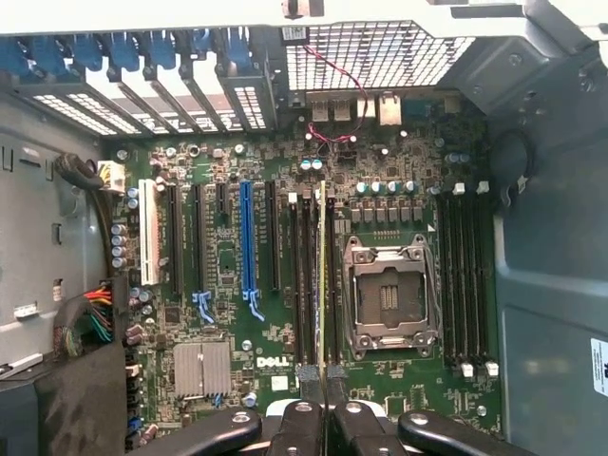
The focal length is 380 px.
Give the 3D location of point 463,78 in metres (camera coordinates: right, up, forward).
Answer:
(0.112, 0.108, 0.259)

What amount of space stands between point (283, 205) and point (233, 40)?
0.146 meters

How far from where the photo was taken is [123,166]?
316mm

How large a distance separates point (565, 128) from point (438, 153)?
0.336 ft

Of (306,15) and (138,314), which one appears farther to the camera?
(138,314)

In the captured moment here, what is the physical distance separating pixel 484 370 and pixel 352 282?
0.126 m

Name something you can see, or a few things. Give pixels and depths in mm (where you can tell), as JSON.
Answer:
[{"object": "empty CPU socket", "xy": [391, 297], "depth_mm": 314}, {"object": "ram", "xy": [323, 275]}]

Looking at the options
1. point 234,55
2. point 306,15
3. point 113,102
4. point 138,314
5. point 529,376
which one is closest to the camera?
point 306,15

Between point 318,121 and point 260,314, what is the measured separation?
167mm

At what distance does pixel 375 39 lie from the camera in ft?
0.697

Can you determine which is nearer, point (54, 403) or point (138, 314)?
point (54, 403)

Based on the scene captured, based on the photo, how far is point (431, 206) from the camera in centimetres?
31.8

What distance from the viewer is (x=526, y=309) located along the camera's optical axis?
0.905ft

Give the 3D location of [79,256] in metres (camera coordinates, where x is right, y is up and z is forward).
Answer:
(-0.169, -0.018, 0.280)

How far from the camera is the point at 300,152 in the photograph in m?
0.319

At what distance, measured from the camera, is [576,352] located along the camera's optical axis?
0.228 metres

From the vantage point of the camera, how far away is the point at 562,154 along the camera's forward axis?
0.768 feet

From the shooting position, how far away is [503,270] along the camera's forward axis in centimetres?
31.0
